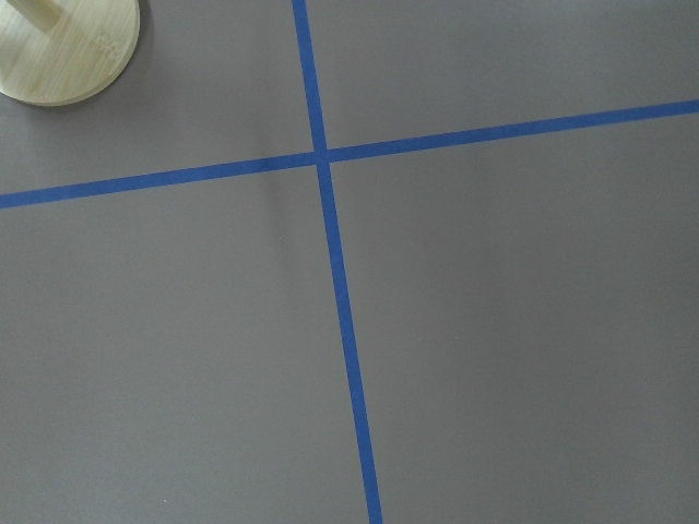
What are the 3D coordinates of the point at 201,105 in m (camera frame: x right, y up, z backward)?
(-0.110, 0.119, -0.378)

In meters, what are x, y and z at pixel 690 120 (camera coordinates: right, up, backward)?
(0.270, 0.114, -0.400)

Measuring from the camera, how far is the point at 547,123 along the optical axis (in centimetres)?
39.3

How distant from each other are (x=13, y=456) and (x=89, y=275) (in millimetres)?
142

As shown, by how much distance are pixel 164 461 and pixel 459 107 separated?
1.132 ft

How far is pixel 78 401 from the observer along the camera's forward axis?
37.0cm

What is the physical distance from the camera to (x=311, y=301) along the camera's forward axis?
381mm

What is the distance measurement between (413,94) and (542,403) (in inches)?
10.11

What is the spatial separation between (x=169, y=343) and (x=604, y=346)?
331mm

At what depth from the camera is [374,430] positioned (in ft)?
1.255

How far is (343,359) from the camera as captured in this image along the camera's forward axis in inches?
15.03

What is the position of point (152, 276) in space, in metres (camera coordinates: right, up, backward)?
(-0.146, -0.009, -0.374)

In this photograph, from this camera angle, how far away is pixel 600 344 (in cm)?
39.4

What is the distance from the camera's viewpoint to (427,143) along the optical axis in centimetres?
38.8

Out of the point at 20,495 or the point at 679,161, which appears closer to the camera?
the point at 20,495

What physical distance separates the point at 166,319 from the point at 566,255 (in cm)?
30.6

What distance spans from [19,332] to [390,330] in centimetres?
27.2

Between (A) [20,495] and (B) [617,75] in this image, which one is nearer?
(A) [20,495]

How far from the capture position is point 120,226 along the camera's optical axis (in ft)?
1.225

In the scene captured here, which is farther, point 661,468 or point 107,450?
point 661,468

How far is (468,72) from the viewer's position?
39.0 cm
